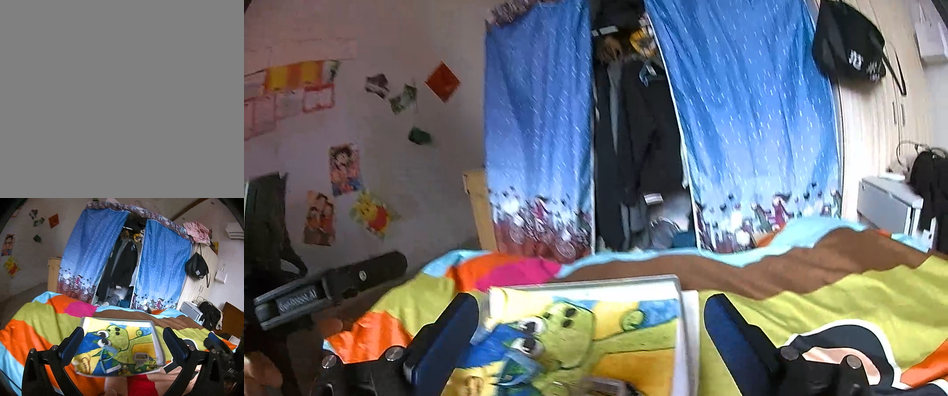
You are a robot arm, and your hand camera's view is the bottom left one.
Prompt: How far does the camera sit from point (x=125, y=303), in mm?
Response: 1403

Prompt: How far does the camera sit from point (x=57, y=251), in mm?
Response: 1679

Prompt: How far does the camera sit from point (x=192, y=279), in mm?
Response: 1072

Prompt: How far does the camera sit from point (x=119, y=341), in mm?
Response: 381

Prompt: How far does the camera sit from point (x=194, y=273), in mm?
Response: 911

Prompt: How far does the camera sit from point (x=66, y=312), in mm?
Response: 460

